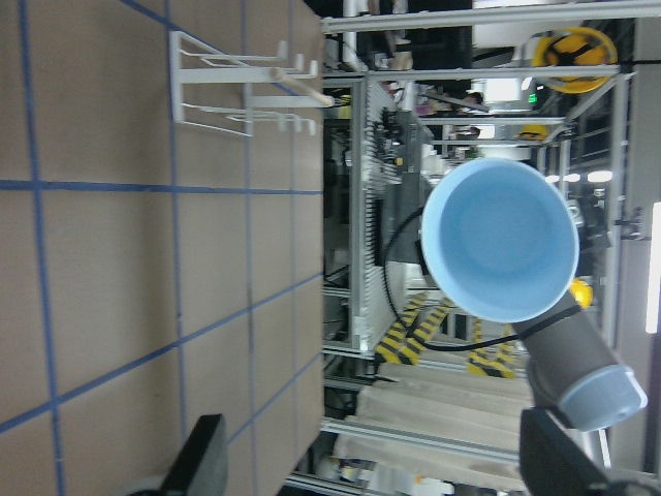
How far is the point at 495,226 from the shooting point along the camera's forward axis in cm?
40.5

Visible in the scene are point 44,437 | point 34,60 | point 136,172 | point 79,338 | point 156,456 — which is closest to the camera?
point 34,60

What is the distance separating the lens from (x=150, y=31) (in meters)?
0.658

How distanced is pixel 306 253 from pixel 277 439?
47.1cm

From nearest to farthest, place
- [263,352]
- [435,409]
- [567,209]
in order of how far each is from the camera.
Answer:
[567,209]
[263,352]
[435,409]

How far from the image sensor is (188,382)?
79.2 centimetres

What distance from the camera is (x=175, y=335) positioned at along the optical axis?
2.467 ft

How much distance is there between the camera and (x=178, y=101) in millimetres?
718

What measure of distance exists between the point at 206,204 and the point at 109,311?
10.34 inches

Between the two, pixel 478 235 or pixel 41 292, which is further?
pixel 41 292

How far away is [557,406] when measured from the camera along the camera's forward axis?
46.0 centimetres

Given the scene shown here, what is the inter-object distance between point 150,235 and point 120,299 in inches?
3.98

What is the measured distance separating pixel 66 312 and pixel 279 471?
0.812m

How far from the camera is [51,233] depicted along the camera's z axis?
20.57 inches

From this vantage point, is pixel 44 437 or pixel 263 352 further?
pixel 263 352

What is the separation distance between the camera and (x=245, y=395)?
0.988 m

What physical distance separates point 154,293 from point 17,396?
0.763 ft

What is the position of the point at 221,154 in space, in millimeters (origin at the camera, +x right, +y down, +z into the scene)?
(-208, -166, 858)

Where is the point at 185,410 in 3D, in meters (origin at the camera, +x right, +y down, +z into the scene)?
(-0.249, 0.265, 0.784)

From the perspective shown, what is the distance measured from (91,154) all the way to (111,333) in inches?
8.86

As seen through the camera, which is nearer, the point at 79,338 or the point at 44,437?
the point at 44,437

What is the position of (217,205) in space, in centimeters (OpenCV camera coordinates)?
(-21.4, -7.5, 85.3)

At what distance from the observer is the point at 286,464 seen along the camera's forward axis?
1225 millimetres
